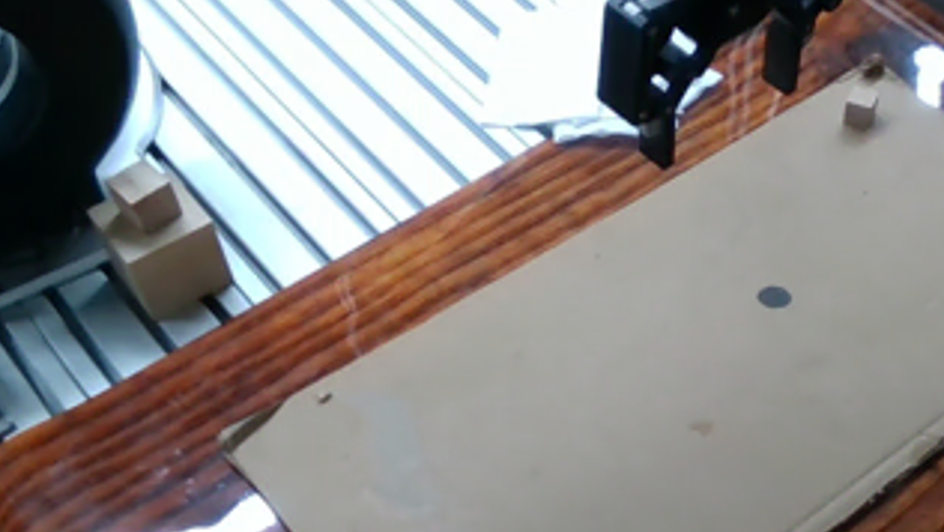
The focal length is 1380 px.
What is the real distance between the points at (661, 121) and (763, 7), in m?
0.07
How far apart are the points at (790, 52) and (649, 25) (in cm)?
12.7
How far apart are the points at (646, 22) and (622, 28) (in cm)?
1.5
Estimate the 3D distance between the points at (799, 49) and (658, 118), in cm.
9.5
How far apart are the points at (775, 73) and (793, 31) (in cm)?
3.3
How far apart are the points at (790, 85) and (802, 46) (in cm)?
2.5
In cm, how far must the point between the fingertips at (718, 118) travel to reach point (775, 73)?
4.4
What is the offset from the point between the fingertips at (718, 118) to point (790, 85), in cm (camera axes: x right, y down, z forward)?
3.9, -2.0, 1.0
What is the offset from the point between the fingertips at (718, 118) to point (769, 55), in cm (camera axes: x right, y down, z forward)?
2.8, -3.6, 1.0
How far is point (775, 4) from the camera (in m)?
0.68
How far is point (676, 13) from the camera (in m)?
0.65
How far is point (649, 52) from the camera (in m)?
0.65
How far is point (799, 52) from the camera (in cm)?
73.8
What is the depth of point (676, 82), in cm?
68.0
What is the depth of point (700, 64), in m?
0.68
